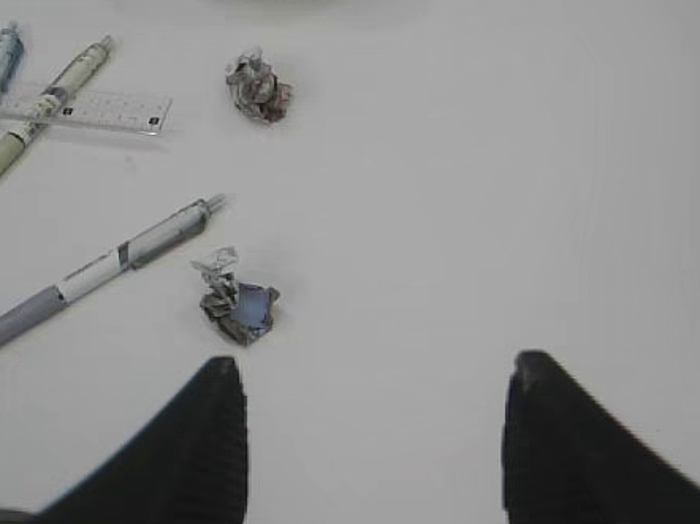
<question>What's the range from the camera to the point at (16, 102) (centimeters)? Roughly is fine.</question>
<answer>approximately 46 centimeters</answer>
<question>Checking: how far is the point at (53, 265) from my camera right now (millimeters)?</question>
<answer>approximately 402 millimeters</answer>
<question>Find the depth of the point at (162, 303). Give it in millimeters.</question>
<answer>approximately 390 millimeters</answer>
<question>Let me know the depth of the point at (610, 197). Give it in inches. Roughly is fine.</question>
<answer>approximately 17 inches</answer>
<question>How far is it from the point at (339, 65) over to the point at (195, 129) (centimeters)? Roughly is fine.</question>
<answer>approximately 10 centimeters</answer>
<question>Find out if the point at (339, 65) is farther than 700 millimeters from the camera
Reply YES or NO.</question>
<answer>NO</answer>
